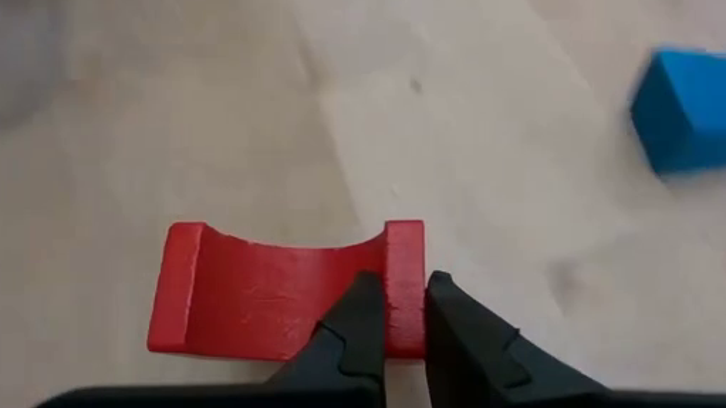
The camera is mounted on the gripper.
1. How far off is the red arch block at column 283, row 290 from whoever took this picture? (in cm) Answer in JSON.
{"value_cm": 11.3}
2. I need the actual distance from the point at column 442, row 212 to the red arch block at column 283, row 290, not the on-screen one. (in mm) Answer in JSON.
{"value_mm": 62}
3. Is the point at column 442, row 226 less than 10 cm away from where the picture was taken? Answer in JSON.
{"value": false}
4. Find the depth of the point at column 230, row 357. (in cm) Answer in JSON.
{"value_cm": 10.8}
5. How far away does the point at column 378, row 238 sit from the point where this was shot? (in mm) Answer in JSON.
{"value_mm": 114}
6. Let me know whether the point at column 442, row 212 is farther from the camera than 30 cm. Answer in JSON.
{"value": false}
